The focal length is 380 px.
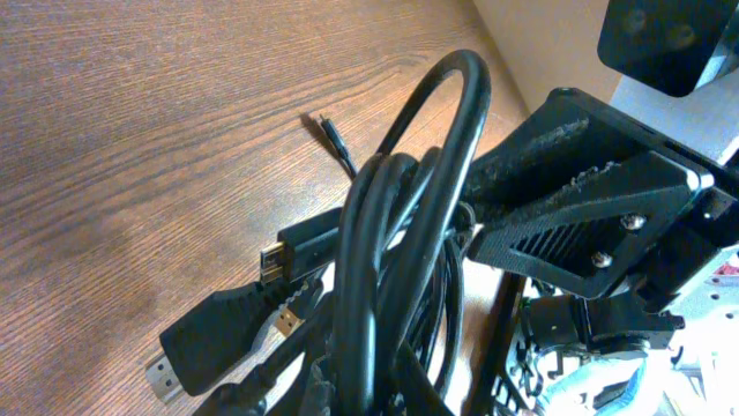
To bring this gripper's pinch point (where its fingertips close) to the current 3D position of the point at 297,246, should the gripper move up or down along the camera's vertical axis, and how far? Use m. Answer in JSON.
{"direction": "up", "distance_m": 0.019}

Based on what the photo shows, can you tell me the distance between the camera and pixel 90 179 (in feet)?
0.657

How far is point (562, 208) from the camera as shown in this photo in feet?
0.426

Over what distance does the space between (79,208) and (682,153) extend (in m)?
0.282

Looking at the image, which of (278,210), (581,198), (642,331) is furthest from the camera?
(642,331)

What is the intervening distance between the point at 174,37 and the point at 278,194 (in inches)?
5.19

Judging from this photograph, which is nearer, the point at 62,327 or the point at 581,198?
the point at 581,198

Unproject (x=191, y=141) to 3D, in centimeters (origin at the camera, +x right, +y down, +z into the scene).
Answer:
(-11.9, -4.5, 24.9)

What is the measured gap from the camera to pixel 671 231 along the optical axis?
0.151 meters

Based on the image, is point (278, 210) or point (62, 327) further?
point (278, 210)

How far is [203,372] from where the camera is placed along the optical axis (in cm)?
15.8

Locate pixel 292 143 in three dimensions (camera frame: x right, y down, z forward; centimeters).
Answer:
(-6.5, -5.4, 31.3)

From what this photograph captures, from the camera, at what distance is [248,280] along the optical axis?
249 millimetres

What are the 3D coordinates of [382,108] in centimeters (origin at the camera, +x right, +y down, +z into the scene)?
(1.4, -11.4, 42.7)

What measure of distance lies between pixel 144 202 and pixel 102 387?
0.097 m

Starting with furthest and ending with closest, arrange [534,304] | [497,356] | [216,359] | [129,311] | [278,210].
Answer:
[534,304]
[497,356]
[278,210]
[129,311]
[216,359]

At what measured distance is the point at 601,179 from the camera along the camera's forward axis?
0.135 metres

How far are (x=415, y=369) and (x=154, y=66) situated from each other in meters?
0.263

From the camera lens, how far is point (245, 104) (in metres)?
0.290

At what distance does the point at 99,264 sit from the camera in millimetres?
192

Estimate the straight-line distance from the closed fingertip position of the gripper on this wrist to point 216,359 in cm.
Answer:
9.5

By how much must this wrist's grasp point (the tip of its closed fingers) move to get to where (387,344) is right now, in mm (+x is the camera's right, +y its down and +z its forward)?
(4, -6, -20)

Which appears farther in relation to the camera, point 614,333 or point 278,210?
point 614,333

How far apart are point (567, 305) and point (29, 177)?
1.579ft

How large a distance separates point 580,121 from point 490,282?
1.171 ft

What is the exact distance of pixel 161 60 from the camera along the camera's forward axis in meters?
0.250

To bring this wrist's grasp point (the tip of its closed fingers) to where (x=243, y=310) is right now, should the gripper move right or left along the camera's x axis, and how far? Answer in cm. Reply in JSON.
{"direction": "left", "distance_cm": 5.3}
